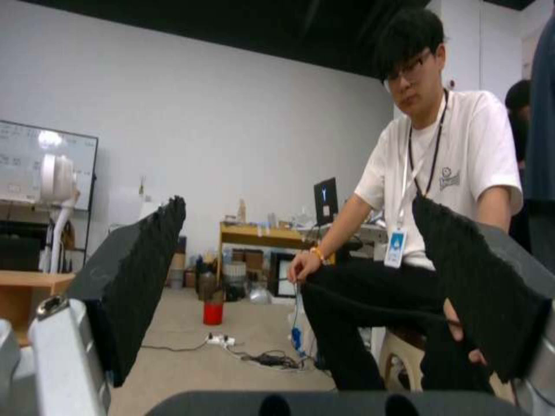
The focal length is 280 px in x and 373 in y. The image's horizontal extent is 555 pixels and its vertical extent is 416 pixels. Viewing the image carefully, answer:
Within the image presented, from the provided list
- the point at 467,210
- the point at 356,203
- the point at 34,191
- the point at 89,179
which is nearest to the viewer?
the point at 467,210

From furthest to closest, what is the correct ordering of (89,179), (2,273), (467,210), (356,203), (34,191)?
(89,179)
(34,191)
(2,273)
(356,203)
(467,210)

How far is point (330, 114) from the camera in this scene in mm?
5391

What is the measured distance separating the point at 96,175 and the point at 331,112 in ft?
13.538

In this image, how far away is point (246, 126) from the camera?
5.024 metres

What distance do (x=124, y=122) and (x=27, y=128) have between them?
133.1 centimetres

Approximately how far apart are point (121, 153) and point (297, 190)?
2971mm

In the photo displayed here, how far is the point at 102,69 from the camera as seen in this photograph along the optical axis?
455.3cm

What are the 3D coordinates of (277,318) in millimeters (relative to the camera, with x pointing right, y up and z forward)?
(-18, -917, 3052)

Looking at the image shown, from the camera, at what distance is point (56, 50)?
4.417m

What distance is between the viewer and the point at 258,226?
400.8 centimetres

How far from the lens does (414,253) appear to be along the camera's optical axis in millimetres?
912

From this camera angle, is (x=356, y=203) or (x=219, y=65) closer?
(x=356, y=203)

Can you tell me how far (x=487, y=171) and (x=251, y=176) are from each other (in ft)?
14.348

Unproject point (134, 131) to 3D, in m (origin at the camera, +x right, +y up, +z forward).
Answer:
(-2.370, 0.899, 4.641)

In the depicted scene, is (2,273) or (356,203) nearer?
(356,203)

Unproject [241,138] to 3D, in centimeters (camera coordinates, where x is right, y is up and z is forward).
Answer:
(-65.8, 86.7, 499.3)

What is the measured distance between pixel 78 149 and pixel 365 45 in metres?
5.333

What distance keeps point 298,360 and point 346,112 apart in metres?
4.219

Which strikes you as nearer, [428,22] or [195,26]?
[428,22]

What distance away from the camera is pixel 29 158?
4271 millimetres

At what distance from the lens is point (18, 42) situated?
4308mm

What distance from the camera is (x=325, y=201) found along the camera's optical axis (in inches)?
84.90
